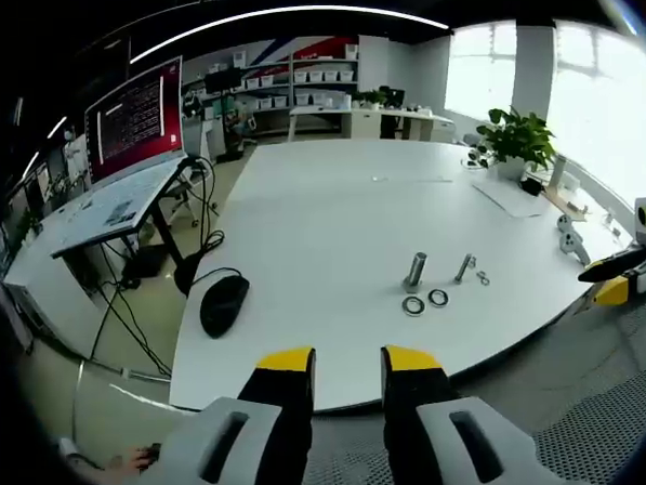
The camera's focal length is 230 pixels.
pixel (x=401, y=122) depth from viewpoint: 12ft.
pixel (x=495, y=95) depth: 7ft.
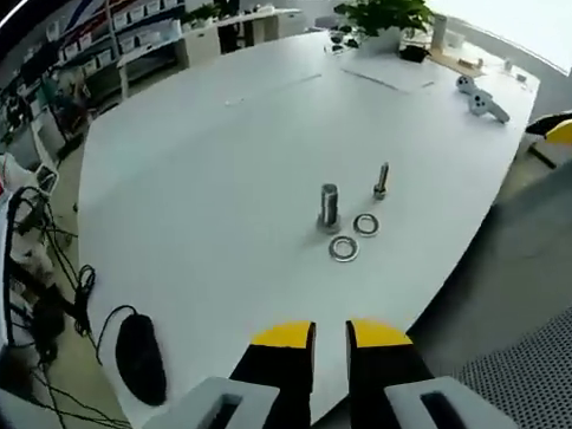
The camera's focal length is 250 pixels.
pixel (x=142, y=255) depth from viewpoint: 1ft.
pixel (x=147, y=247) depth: 1ft.
